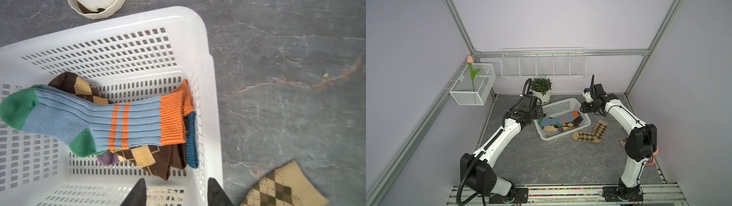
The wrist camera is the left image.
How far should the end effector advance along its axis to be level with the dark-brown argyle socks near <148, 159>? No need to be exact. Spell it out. One hundred one millimetres.
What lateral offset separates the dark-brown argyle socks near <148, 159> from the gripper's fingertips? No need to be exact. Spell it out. Left by forty-five millimetres.
